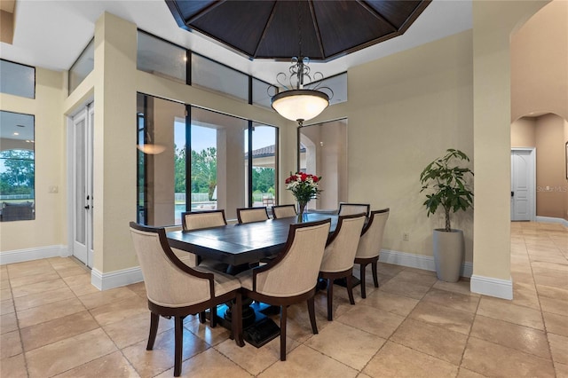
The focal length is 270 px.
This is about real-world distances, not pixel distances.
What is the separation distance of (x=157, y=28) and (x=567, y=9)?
720 cm

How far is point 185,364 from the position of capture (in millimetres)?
1879

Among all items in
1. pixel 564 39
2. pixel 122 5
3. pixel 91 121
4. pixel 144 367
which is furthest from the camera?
pixel 564 39

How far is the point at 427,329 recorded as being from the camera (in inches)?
91.6

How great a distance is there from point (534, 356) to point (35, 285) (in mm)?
5188

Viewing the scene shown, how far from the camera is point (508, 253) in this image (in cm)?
296

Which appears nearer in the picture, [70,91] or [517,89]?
[70,91]

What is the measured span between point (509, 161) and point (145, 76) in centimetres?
454

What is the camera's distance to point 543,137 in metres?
8.33

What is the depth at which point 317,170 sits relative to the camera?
5.68 m

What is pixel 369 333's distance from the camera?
2279 millimetres

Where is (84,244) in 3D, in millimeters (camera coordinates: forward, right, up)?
(4324, -3211, -894)

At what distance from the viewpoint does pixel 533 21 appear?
17.1 ft

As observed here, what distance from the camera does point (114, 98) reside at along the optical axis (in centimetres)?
329

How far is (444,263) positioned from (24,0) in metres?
5.88

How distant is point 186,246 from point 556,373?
272 centimetres

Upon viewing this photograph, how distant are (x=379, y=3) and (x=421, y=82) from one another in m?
2.46

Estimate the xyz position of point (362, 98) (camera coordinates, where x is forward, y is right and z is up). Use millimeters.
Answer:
(4715, 1380, 1583)

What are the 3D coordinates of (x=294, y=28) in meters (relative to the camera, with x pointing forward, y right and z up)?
(2.50, 0.10, 1.49)

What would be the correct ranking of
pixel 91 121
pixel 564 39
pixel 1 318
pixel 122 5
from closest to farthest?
pixel 1 318
pixel 122 5
pixel 91 121
pixel 564 39

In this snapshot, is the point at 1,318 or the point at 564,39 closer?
the point at 1,318

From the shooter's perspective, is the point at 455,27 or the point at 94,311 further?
the point at 455,27

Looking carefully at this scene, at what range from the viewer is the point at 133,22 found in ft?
11.3
